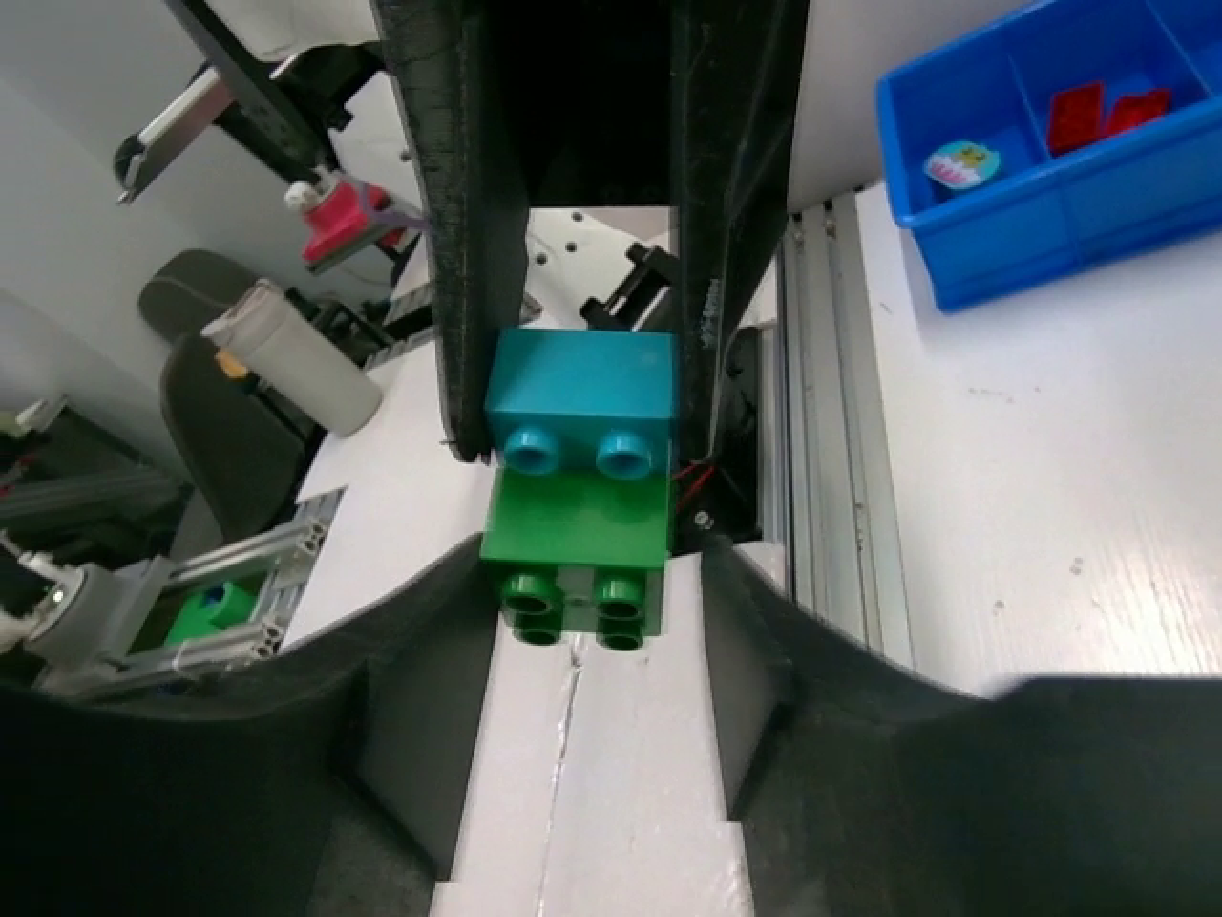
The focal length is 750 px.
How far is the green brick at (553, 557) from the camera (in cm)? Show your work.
Physical size ≈ 3.1 cm
Edges: (481, 554), (663, 563)
Size in pixels = √((663 - 481)² + (563 - 554)²) = 182 px
Distance from the camera = focal length × physical size / size in pixels = 750 × 3.1 / 182 = 12.8 cm
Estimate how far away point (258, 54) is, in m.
0.390
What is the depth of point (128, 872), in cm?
4.5
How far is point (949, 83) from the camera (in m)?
0.562
